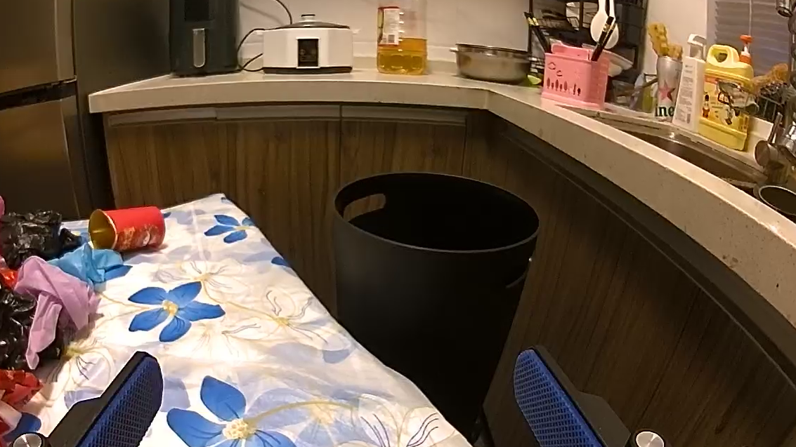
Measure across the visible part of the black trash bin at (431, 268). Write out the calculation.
Real size ≈ 19.3 cm
Edge pixels: (335, 266), (512, 321)
Size in pixels = sqrt((512 - 335)^2 + (321 - 266)^2) = 185 px
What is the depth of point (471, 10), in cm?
132.2
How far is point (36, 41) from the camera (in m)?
0.735
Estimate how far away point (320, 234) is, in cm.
108.3
